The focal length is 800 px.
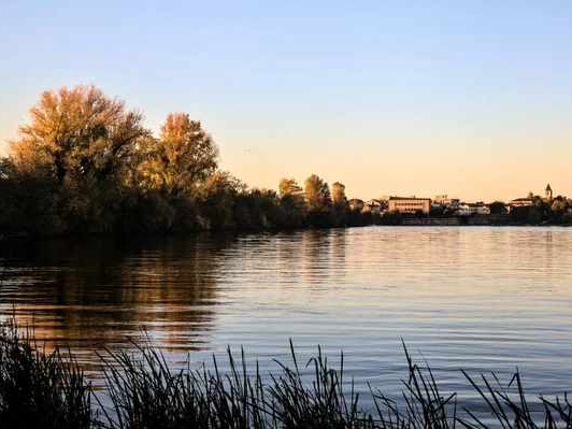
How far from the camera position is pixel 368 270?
34423 mm

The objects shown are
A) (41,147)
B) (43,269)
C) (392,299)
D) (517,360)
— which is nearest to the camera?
(517,360)

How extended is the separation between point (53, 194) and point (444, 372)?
5765 centimetres

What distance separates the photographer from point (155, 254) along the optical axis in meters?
46.4

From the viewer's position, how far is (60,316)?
17.7 meters

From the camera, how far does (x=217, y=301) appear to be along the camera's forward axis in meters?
21.6

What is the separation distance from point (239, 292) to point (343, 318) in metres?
6.40

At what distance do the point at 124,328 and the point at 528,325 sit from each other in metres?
8.67

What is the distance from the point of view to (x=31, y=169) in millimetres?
64083

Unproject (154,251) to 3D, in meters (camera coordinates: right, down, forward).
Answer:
(-8.26, 2.29, 50.25)

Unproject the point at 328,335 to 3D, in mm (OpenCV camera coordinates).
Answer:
(828, 2368, 15598)

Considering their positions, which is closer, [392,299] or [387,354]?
[387,354]

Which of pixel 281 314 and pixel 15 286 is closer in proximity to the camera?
pixel 281 314

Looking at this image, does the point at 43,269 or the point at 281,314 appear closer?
the point at 281,314

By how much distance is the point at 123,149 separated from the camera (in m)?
74.7

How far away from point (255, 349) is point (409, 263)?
87.6 feet

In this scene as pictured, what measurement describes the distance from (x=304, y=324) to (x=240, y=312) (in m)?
2.45

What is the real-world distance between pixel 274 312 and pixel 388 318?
9.42 ft

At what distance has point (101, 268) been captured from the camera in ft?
112

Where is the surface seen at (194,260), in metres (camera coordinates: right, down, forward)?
(-4.61, 2.32, 40.18)

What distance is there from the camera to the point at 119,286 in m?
25.9

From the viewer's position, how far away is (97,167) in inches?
2803

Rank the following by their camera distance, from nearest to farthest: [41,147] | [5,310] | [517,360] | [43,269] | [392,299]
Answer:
1. [517,360]
2. [5,310]
3. [392,299]
4. [43,269]
5. [41,147]
